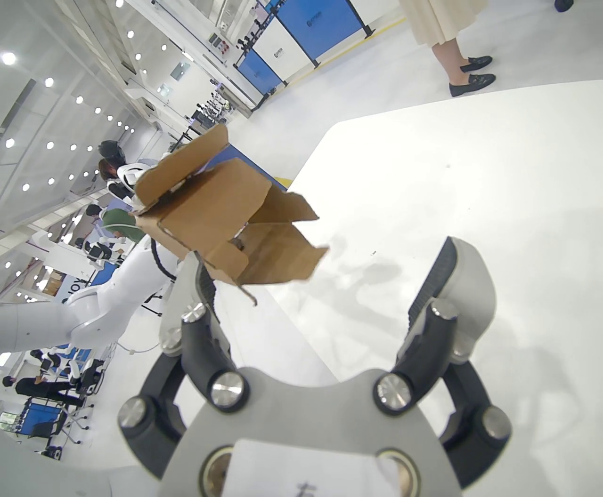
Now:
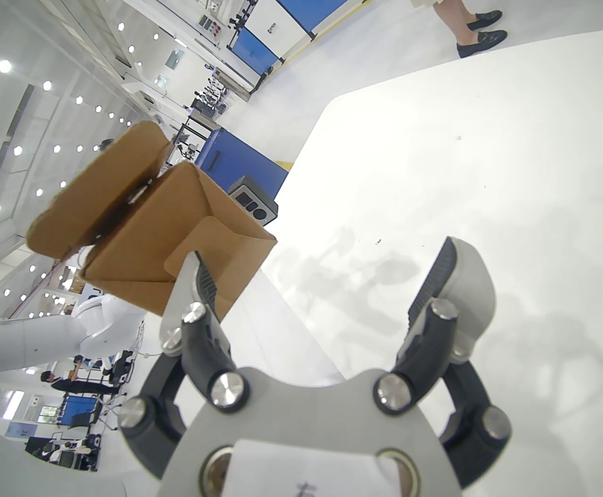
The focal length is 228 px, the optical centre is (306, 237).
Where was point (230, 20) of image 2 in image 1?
[238, 40]
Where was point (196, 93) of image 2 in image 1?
[198, 105]
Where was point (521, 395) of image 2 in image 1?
[500, 391]
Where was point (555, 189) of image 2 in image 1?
[530, 213]
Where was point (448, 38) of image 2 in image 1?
[442, 78]
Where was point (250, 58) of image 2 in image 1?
[255, 78]
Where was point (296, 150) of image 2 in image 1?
[294, 168]
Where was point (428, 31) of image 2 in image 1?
[423, 70]
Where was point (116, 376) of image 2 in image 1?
[83, 386]
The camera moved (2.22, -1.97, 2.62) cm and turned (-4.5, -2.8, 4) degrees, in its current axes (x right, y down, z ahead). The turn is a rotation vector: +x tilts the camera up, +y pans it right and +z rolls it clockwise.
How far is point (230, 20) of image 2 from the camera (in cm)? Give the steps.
In image 1: (238, 40)
Lens distortion: too large to triangulate
Estimated depth: about 405.9 cm
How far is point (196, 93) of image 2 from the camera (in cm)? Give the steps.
In image 1: (198, 105)
Lens distortion: too large to triangulate
Estimated depth: about 524.2 cm
